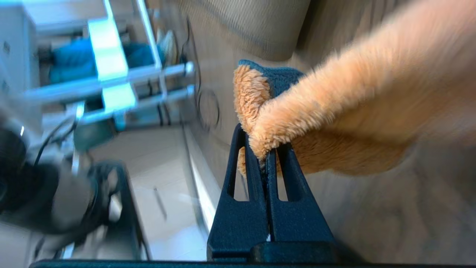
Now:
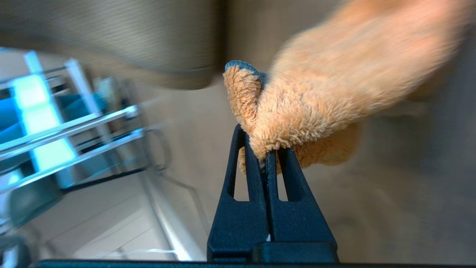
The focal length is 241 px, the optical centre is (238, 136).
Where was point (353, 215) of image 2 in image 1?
[403, 206]
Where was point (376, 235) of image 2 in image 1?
[423, 228]
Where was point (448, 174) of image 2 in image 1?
out of view
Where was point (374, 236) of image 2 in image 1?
[420, 228]
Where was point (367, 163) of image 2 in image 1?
[435, 164]
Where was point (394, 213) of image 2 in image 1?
[449, 213]
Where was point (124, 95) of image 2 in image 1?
[184, 51]
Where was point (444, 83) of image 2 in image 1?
out of view
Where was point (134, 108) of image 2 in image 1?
[190, 64]
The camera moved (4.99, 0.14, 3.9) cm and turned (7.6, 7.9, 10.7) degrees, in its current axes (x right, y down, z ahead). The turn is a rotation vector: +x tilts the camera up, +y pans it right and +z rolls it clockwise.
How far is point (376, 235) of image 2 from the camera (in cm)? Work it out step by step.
Match in image 1: (423, 228)
Lens distortion: small
Without the rotation = (423, 228) rotated by (-7.6, -7.9, -10.7) degrees = (398, 223)
Disparity in x = 398 - 376 = 22 px
Pixels from centre = 398 - 238 = 160 px
Depth = (focal length · move right - pixels from centre · move ahead) / disparity = (241 · 4.99 - 160 · 3.9) / 22 = (1202.59 - 624) / 22 = 578.59 / 22 = 26.3 cm
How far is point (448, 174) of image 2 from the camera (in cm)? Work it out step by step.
Match in image 1: out of view, so can't triangulate
Estimated depth ≈ 17.5 cm
